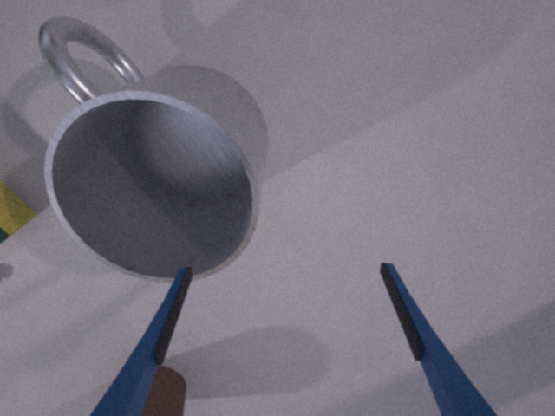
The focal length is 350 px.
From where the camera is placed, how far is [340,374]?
0.333 m

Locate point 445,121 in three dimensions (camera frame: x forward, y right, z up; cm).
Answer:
(21.6, 10.5, 5.4)

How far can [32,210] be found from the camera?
0.250 m

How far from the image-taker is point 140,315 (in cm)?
30.1

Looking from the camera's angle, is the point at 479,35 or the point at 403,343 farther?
the point at 403,343

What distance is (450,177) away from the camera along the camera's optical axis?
0.234 m

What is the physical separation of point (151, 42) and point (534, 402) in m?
0.464

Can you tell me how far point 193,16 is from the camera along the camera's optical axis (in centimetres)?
19.2

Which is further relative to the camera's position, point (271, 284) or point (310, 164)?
point (271, 284)

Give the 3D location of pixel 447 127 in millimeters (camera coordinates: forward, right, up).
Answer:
(218, 107, 51)

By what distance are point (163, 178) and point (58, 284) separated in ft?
0.471

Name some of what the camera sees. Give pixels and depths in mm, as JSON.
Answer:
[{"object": "mug", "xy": [153, 161], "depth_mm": 229}]

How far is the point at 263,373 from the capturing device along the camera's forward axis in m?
0.334

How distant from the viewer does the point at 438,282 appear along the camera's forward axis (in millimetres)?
277

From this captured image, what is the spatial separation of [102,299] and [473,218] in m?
0.301

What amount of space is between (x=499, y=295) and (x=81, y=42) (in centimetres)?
33.3

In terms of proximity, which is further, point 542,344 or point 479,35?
point 542,344

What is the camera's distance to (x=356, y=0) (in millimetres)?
187
